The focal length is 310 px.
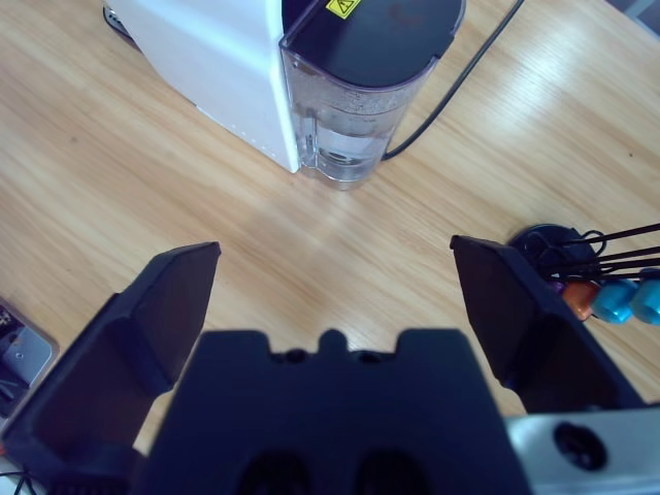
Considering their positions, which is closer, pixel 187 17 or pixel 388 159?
pixel 187 17

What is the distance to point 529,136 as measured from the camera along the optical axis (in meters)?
0.339

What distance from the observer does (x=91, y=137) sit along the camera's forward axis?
0.311 metres

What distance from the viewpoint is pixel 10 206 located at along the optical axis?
29.9cm

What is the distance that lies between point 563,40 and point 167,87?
45.6cm

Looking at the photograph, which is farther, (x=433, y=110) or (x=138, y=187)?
(x=433, y=110)

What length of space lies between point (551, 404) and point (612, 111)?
435mm

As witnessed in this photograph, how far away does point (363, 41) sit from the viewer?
0.516 ft

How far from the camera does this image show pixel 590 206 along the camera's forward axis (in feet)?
1.099

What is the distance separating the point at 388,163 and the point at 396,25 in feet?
0.560

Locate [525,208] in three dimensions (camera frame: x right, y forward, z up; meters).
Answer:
(0.203, 0.331, 0.057)

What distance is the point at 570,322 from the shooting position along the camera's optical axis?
2.85 inches

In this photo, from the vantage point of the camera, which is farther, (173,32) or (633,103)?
(633,103)

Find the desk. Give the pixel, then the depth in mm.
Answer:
(156, 186), 310 mm

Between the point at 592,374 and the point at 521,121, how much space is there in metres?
0.362

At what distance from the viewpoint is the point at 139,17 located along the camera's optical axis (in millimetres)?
213

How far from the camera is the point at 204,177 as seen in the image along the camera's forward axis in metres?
0.314

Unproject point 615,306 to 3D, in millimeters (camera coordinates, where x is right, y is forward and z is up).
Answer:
(200, 217, -33)
